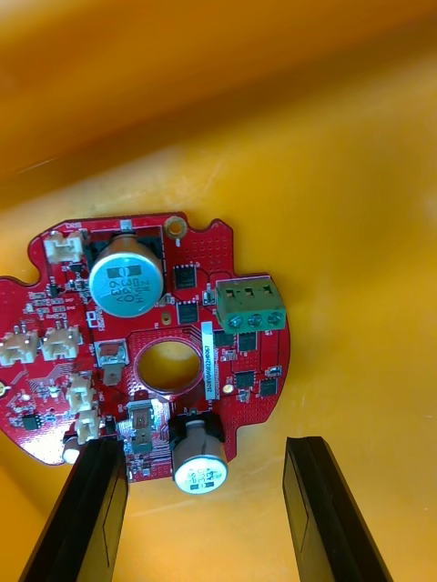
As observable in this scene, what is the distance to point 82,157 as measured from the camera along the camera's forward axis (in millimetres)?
91

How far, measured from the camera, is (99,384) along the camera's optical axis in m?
0.105

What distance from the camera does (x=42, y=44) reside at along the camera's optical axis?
3.23 inches

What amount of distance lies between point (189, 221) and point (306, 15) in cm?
5.4

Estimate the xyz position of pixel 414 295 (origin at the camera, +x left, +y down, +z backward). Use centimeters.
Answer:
(-6.1, 0.4, -10.5)

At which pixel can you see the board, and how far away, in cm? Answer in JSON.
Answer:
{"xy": [251, 358], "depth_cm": 10.9}

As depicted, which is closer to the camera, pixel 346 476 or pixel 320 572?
pixel 320 572

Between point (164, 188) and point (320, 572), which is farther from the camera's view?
point (164, 188)

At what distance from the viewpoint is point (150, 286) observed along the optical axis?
80 millimetres

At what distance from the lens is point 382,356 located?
0.114 m

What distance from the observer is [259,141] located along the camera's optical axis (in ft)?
0.292

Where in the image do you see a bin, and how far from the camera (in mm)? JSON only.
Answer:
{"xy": [345, 182], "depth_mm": 93}

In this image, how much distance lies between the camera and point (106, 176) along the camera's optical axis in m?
0.092

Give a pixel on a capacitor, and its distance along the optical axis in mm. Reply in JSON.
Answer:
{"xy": [198, 458], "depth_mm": 100}

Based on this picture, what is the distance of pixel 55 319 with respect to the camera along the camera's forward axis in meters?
0.095

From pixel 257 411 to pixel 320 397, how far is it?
0.87 inches

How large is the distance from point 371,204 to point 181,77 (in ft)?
0.190

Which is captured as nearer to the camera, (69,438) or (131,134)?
(131,134)

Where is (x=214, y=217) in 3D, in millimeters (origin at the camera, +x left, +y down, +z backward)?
(-1, -17, -96)

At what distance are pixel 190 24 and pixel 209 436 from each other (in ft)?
0.359
